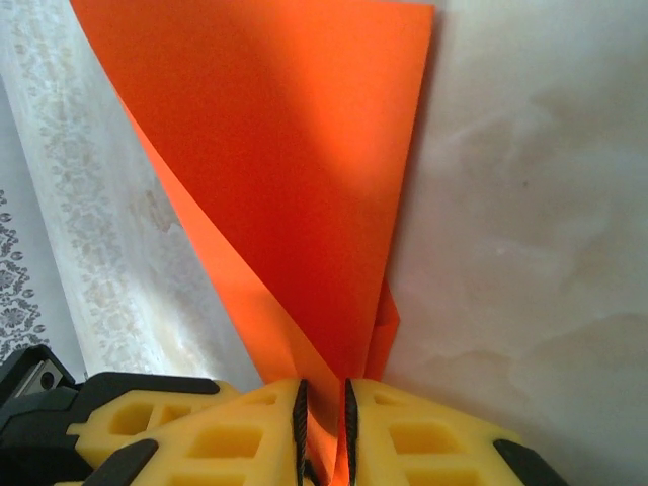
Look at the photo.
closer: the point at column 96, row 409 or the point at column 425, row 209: The point at column 425, row 209
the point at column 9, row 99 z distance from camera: 52.8 cm
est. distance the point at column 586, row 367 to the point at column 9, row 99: 69.2 cm
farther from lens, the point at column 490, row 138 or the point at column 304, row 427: The point at column 304, row 427
